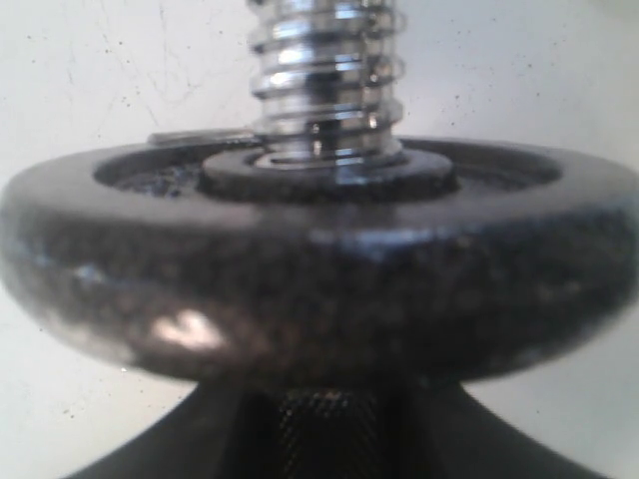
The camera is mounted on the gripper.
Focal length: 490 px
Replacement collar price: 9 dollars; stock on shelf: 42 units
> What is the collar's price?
The replacement collar costs 9 dollars.
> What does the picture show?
It shows a close-up of a dark round weight-like disc around a shiny threaded metal rod, against a pale surface.
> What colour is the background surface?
Whitish grey
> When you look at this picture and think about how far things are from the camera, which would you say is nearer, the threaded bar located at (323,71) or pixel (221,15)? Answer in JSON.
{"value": "threaded bar located at (323,71)"}
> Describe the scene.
A thick, dark, speckled disc fills the middle of the view, with a shiny threaded metal rod rising from its centre. Below it is a dark, blurry shape that looks like part of a gripper. The background is a pale surface with small dark specks and scratches.
